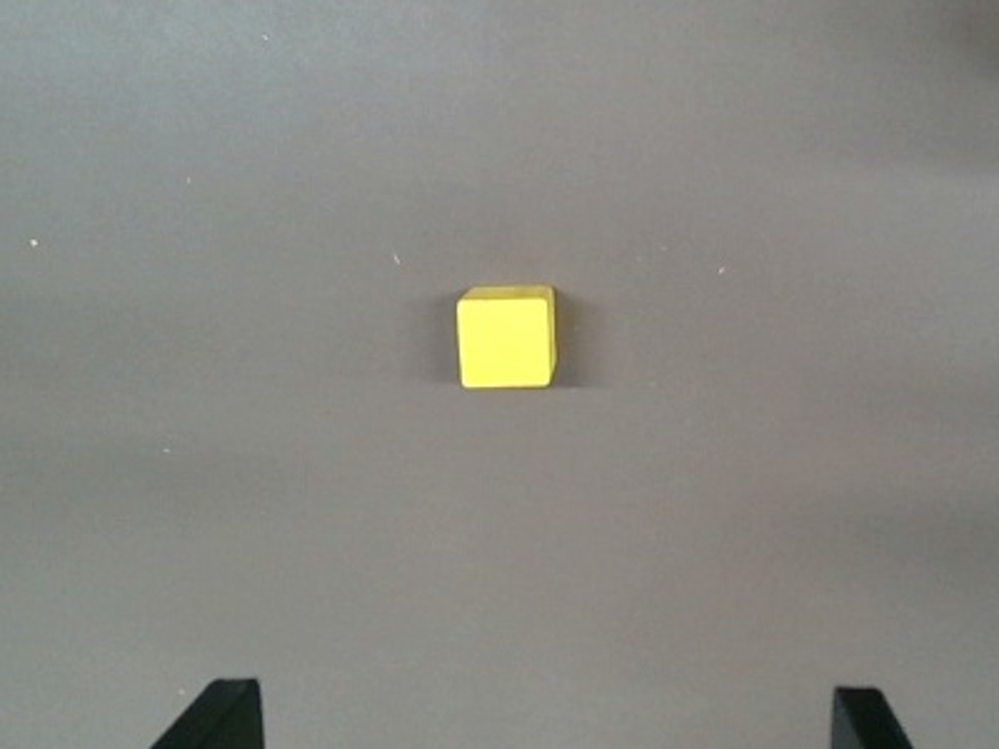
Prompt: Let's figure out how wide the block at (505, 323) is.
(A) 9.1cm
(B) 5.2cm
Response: B

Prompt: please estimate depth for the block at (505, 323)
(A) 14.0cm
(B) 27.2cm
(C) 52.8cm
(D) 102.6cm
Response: C

